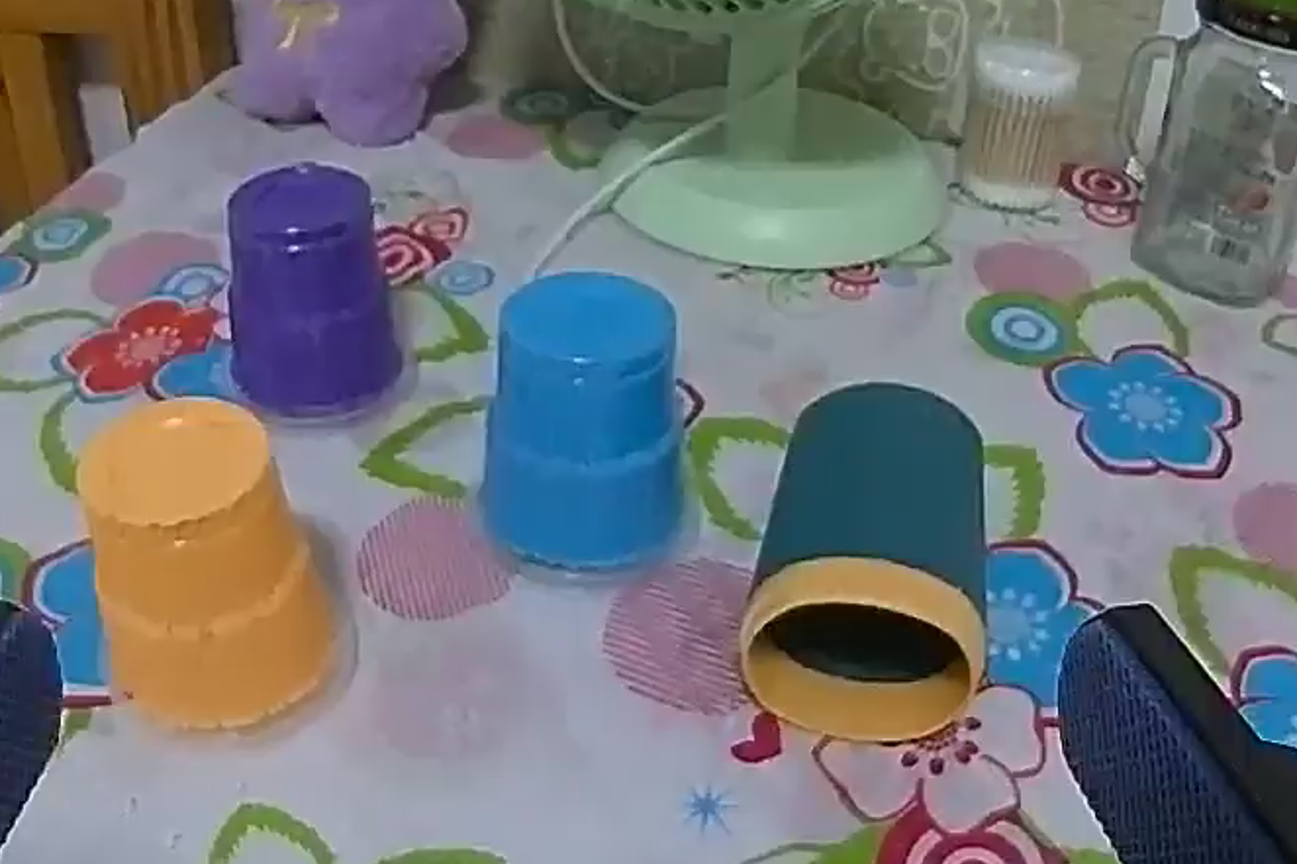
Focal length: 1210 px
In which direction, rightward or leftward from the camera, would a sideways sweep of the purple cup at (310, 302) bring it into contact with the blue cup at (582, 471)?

Rightward.

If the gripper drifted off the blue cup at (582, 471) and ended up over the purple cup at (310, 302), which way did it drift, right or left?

Left.

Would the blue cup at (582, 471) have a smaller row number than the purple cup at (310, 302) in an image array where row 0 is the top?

No.

